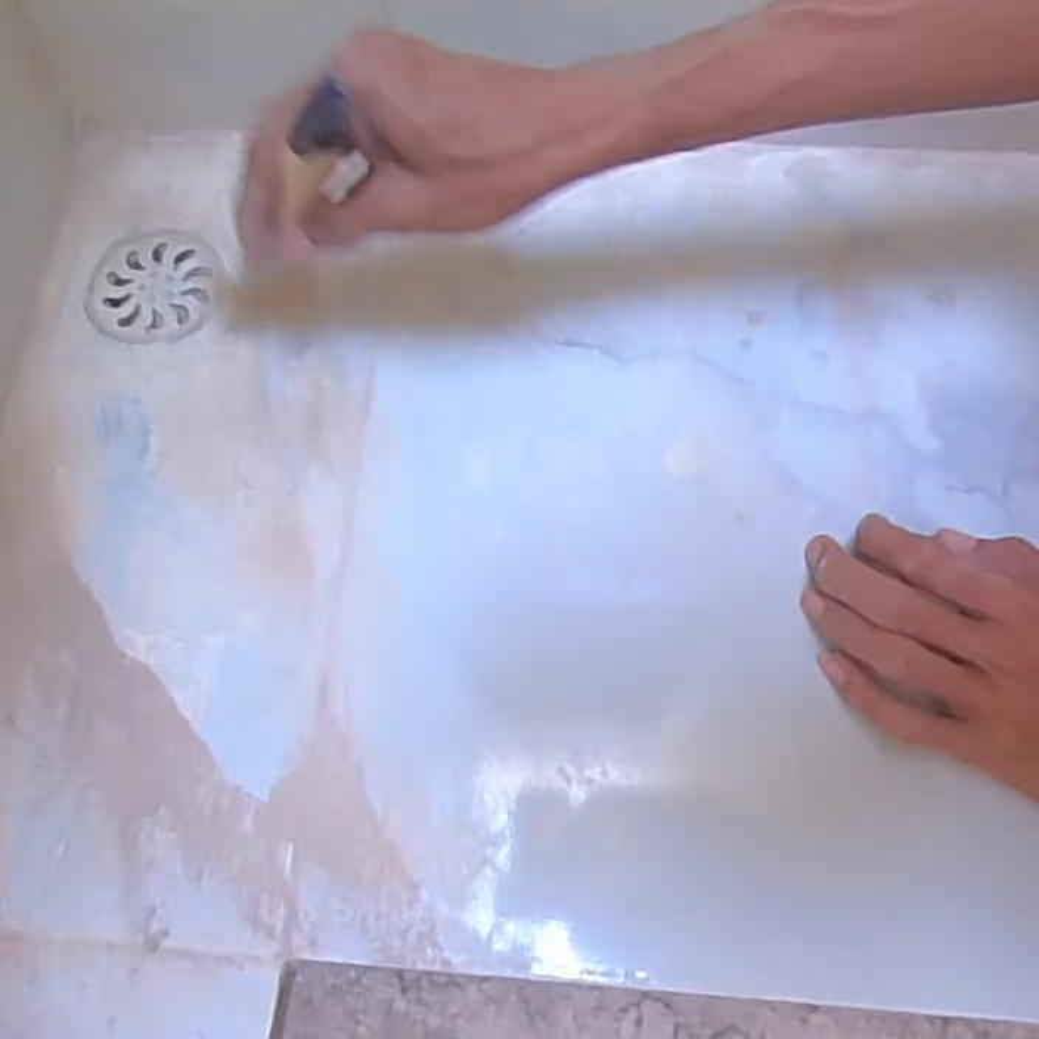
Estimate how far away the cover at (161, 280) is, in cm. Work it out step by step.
Edges: (86, 288), (213, 288)
Physical size ≈ 7.2 cm
Apparent size = 213 − 86 = 127 px
Focal length ≈ 920 px
Distance = focal length × physical size / apparent size = 920 × 7.2 / 127 = 52.2 cm
